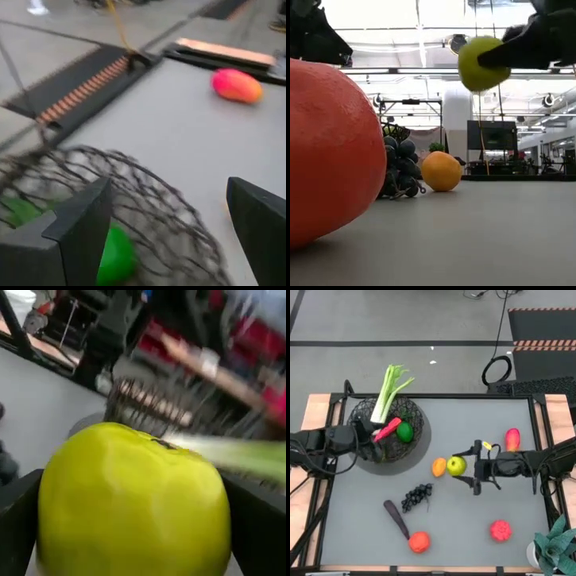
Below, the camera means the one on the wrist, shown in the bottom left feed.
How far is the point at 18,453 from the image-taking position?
1.054ft

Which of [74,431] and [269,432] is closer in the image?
[74,431]

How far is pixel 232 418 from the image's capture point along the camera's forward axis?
339.3 centimetres

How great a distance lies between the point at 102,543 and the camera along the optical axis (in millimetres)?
72

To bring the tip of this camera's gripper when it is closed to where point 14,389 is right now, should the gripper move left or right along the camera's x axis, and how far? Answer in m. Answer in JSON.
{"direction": "left", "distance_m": 0.217}

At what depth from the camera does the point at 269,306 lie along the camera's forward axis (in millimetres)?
4165

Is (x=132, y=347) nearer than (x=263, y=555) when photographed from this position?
No

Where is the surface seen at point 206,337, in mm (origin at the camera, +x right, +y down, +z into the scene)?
(78, -122, 342)

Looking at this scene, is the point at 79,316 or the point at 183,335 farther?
the point at 79,316

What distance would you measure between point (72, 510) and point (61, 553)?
13 millimetres

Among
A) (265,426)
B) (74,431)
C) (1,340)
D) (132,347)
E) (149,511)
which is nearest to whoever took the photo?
(149,511)

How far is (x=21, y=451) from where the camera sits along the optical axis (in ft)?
1.08

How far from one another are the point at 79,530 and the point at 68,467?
0.02 m

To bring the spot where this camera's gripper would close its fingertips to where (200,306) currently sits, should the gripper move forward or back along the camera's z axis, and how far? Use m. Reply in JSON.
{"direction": "forward", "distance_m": 0.223}

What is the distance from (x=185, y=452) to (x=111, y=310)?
515mm

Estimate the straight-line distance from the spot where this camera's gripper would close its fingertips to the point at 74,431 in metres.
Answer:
0.34

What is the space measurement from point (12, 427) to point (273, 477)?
1.358 feet

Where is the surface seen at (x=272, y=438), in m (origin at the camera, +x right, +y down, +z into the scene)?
(1.516, 0.062, 3.343)

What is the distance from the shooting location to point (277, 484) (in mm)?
448

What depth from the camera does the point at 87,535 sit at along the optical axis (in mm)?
72

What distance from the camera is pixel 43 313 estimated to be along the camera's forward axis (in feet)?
8.56

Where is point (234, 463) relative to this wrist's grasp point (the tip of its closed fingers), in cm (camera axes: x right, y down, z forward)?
(15.9, 3.3, 35.3)

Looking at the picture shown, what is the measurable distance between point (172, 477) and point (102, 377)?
1.757 ft

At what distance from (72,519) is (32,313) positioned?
9.103 ft

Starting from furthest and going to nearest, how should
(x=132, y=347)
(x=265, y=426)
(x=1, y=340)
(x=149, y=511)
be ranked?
(x=132, y=347) > (x=265, y=426) > (x=1, y=340) > (x=149, y=511)

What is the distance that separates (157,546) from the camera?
0.235 feet

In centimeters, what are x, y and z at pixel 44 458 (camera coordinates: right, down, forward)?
(-13.8, 3.6, 34.3)
